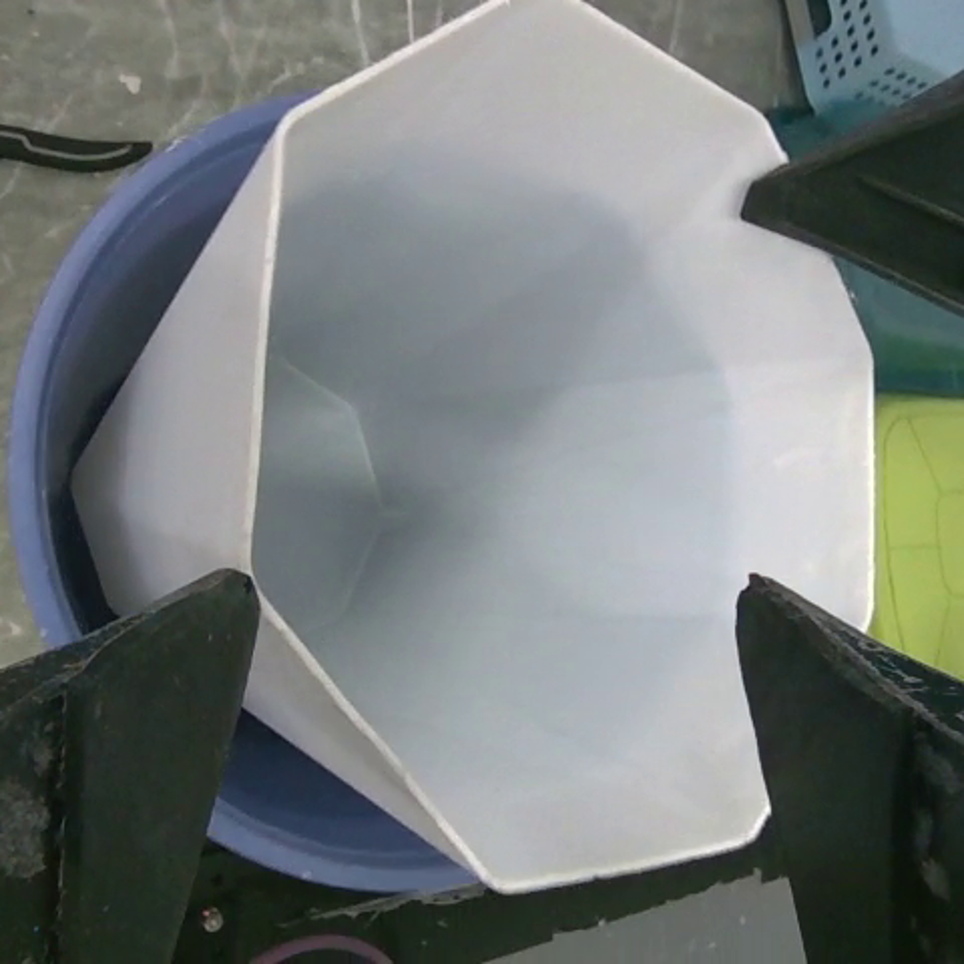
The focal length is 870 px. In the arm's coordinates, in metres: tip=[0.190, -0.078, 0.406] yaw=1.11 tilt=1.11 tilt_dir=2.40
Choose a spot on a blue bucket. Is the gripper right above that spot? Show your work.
Blue bucket: at (290, 818)
Going straight down, the gripper lands at: (175, 607)
Offset right in the image ≈ -0.001 m
Offset up in the image ≈ -0.062 m
Image right, in the arm's axes = (cos(yaw), sin(yaw)) = (cos(1.11), sin(1.11)) = (0.445, 0.896)
Image up, in the arm's axes = (-sin(yaw), cos(yaw)) = (-0.896, 0.445)
Move = offset right × image right + offset up × image up = -0.001 × (0.445, 0.896) + (-0.062) × (-0.896, 0.445) = (0.055, -0.028) m
Target = tip + move = (0.190, -0.078) + (0.055, -0.028) = (0.245, -0.106) m
Length of the move = √(0.055² + (-0.028)²) = 0.062 m
Lined up (within 0.02 m)? 0.062 ≥ 0.02, so no
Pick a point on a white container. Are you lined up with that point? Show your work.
White container: at (491, 412)
Going straight down, the gripper lands at: (175, 607)
Offset right in the image ≈ 0.104 m
Offset up in the image ≈ 0.087 m
Image right, in the arm's axes = (cos(yaw), sin(yaw)) = (cos(1.11), sin(1.11)) = (0.445, 0.896)
Image up, in the arm's axes = (-sin(yaw), cos(yaw)) = (-0.896, 0.445)
Move = offset right × image right + offset up × image up = 0.104 × (0.445, 0.896) + 0.087 × (-0.896, 0.445) = (-0.032, 0.132) m
Target = tip + move = (0.190, -0.078) + (-0.032, 0.132) = (0.158, 0.054) m
Length of the move = √((-0.032)² + 0.132²) = 0.136 m
Lined up (within 0.02 m)? 0.136 ≥ 0.02, so no
